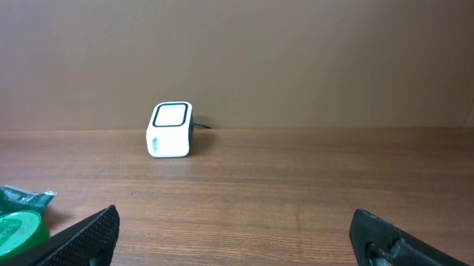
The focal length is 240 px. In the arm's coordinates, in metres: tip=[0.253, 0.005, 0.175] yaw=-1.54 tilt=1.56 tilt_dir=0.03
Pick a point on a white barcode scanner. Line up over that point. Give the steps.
White barcode scanner: pixel (170, 125)
Going straight down, the gripper lands: below the image
Gap right in the image ≈ -0.145 m
Gap up in the image ≈ 0.400 m
Image right, in the arm's axes = (cos(yaw), sin(yaw)) = (cos(-1.54), sin(-1.54)) = (0.031, -1.000)
Image up, in the arm's axes = (-sin(yaw), cos(yaw)) = (1.000, 0.031)
Move = gap right × image right + gap up × image up = -0.145 × (0.031, -1.000) + 0.400 × (1.000, 0.031) = (0.396, 0.157) m
Goal = tip + move = (0.253, 0.005) + (0.396, 0.157) = (0.649, 0.162) m
Distance to move = √(0.396² + 0.157²) = 0.426 m
Already lined up (within 0.02 m)? 0.426 ≥ 0.02, so no
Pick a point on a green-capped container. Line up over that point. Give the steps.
Green-capped container: pixel (24, 229)
Going straight down, the gripper lands: below the image
Gap right in the image ≈ -0.214 m
Gap up in the image ≈ 0.102 m
Image right, in the arm's axes = (cos(yaw), sin(yaw)) = (cos(-1.54), sin(-1.54)) = (0.031, -1.000)
Image up, in the arm's axes = (-sin(yaw), cos(yaw)) = (1.000, 0.031)
Move = gap right × image right + gap up × image up = -0.214 × (0.031, -1.000) + 0.102 × (1.000, 0.031) = (0.095, 0.217) m
Goal = tip + move = (0.253, 0.005) + (0.095, 0.217) = (0.348, 0.222) m
Distance to move = √(0.095² + 0.217²) = 0.237 m
Already lined up (within 0.02 m)? 0.237 ≥ 0.02, so no
